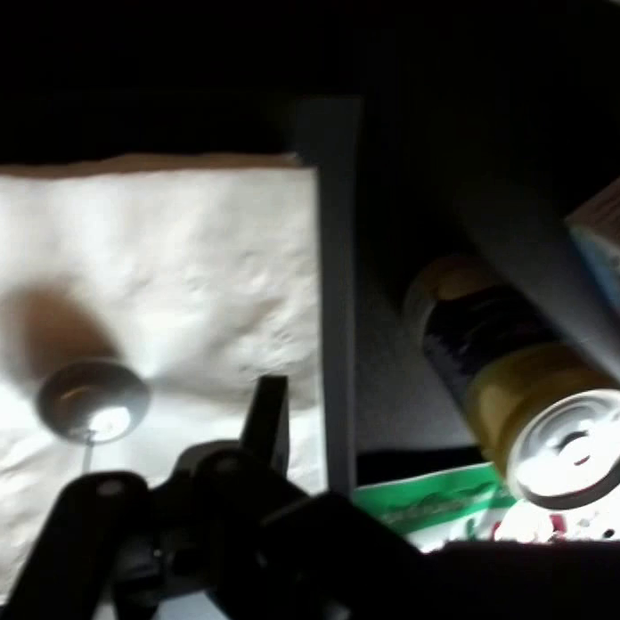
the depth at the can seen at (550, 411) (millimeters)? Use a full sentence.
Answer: The estimated depth of the can seen at (550, 411) from the camera is 227 millimeters.
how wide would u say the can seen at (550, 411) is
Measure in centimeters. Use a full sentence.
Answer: The breadth of the can seen at (550, 411) is about 5.0 centimeters.
